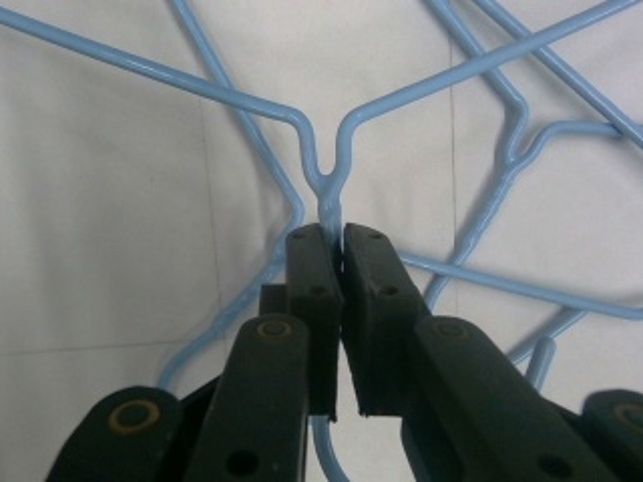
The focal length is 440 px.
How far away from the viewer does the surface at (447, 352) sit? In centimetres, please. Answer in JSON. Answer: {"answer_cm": 6.8}
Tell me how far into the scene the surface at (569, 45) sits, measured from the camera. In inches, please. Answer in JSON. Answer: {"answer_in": 6.5}
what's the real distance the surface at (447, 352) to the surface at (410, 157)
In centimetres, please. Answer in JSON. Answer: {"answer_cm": 10.9}
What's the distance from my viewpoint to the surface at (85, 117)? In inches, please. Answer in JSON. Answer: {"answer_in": 5.9}
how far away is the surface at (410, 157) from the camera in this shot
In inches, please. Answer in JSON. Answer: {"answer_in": 6.5}
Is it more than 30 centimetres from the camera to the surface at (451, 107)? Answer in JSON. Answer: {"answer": false}
